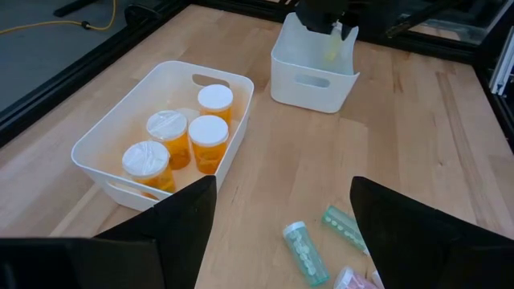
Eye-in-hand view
How far must you still advance to be level with the yellow bottle near (166, 124) in cm? Format: JSON Answer: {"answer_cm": 19.6}
Which way, and how far, should the hand shift sideways to be centered on the yellow bottle near (166, 124) in cm? Format: JSON Count right as positive. Answer: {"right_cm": -11.9}
